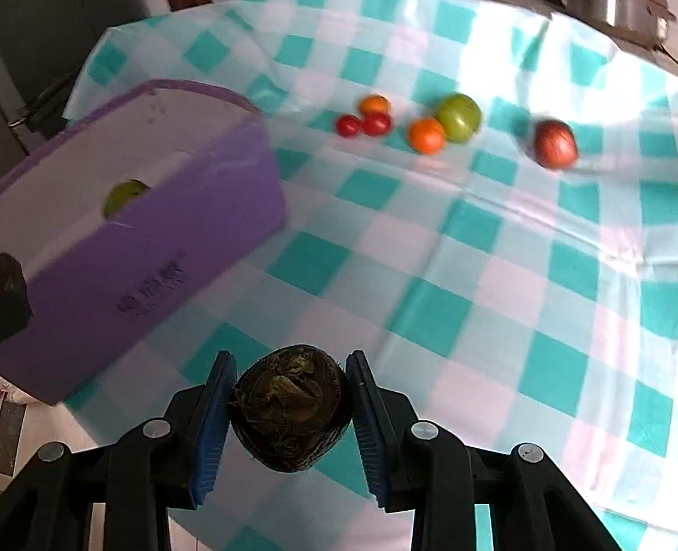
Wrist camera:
Check if the purple bin @ <150, 260> is closer to camera than point <299, 284>. Answer in JSON. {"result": true}
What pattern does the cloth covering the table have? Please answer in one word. Checkered
Distance of point <45, 320> from the lens (inches)? Answer in JSON. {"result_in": 7.2}
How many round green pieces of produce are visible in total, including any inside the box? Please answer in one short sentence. There are two round green pieces of produce visible.
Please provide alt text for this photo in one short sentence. A black gripper holds a round, dark brown object above a table with a purple box and colorful produce.
